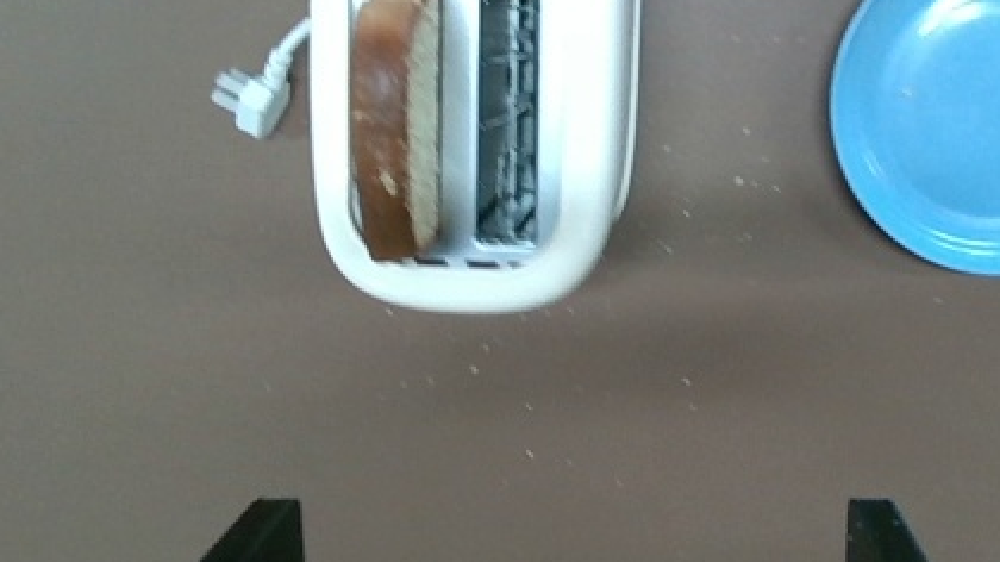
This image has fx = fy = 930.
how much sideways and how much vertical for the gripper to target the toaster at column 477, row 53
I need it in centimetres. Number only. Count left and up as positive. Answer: (5.7, 9.1)
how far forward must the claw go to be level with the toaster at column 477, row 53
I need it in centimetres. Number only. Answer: 23.1
